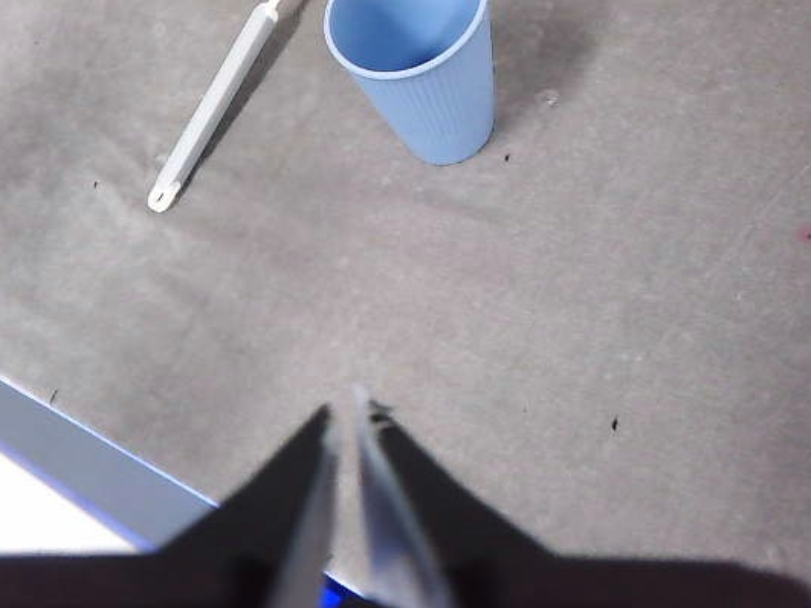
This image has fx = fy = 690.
In the robot's wrist image, does the tool tip move up or down to aim at the handle at (258, 26)? Answer in a sentence.
Answer: The gripper should go up.
How far do the fingertips need to slide left or right to match up with the blue ribbed cup at (408, 29)? Tell me briefly.
Answer: Looks like 1.3 inches right.
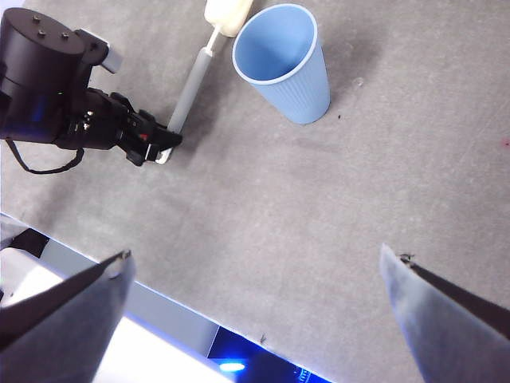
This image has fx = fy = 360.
In the robot's wrist image, does the tool tip move up or down to aim at the blue ribbed cup at (276, 55)? Answer in a sentence.
Answer: The gripper should go up.
How far do the fingertips need to slide left or right to match up with the blue ribbed cup at (276, 55)? Tell me briefly.
Answer: Looks like 0.7 inches right.
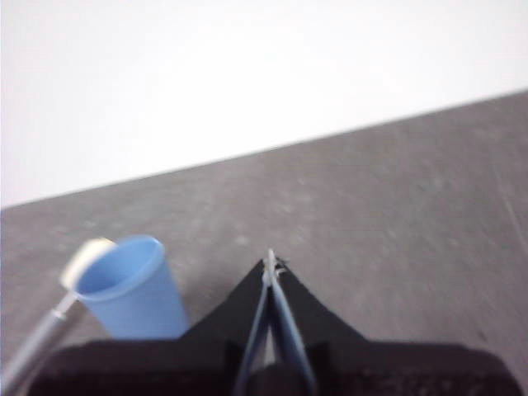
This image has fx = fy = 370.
In the robot's wrist image, does the tool tip move up or down to aim at the brush handle at (55, 322)? Answer in a sentence.
Answer: The gripper should go down.
How far do the fingertips need to slide left or right to match up with the brush handle at (55, 322)? Tell me briefly.
Answer: Looks like 9.9 inches left.
